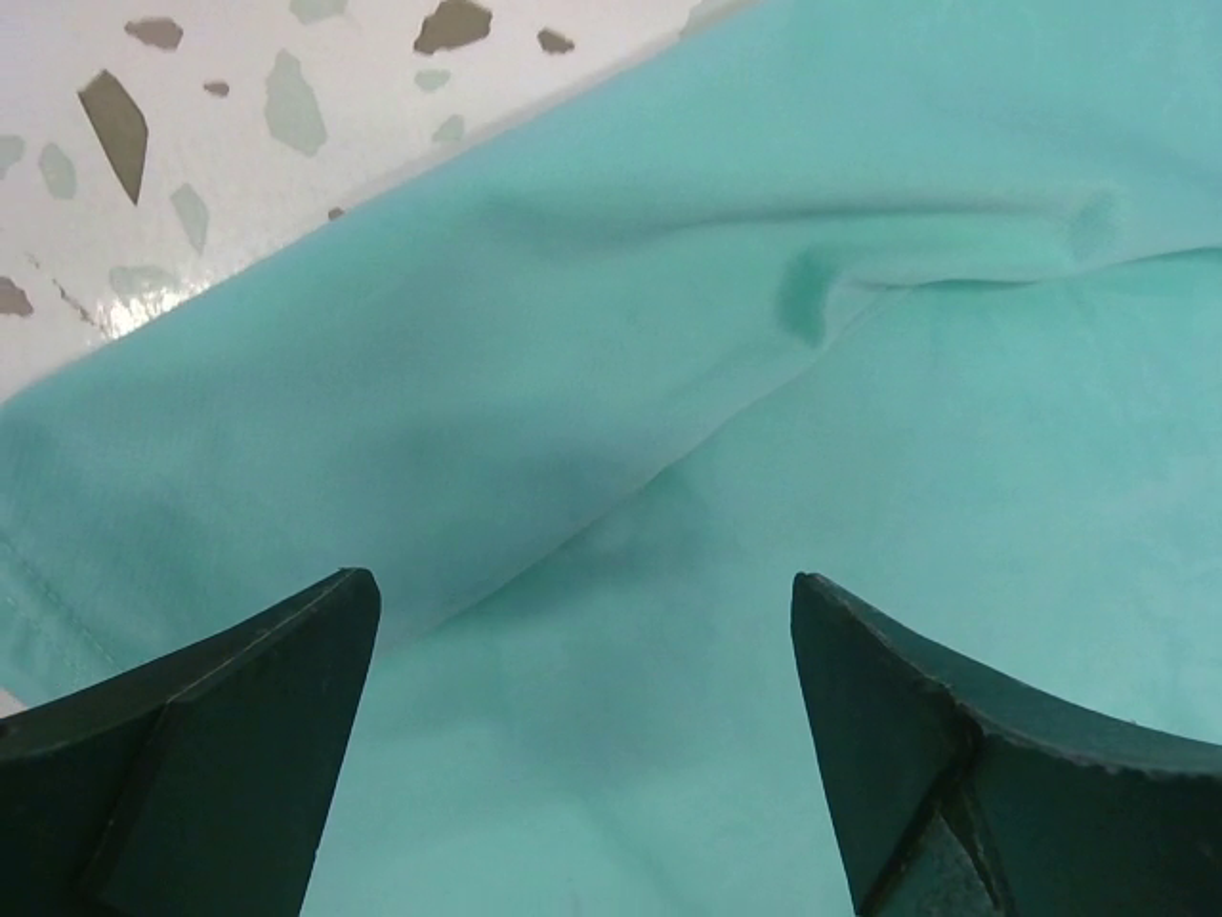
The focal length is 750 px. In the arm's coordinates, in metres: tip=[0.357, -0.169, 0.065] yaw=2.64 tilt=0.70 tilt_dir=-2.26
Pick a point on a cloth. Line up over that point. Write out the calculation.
Cloth: at (846, 297)
Where the gripper would land: (559, 524)
Error right in the picture ~ 0.078 m
Error up in the picture ~ 0.061 m
Picture right, in the arm's axes = (cos(yaw), sin(yaw)) = (cos(2.64), sin(2.64)) = (-0.877, 0.481)
Picture up, in the arm's axes = (-sin(yaw), cos(yaw)) = (-0.481, -0.877)
Move = error right * picture right + error up * picture up = 0.078 * (-0.877, 0.481) + 0.061 * (-0.481, -0.877) = (-0.098, -0.016) m
Goal = tip + move = (0.357, -0.169) + (-0.098, -0.016) = (0.259, -0.185) m
Length of the move = sqrt((-0.098)**2 + (-0.016)**2) = 0.099 m
Lined up already (within 0.02 m)? 0.099 >= 0.02, so no
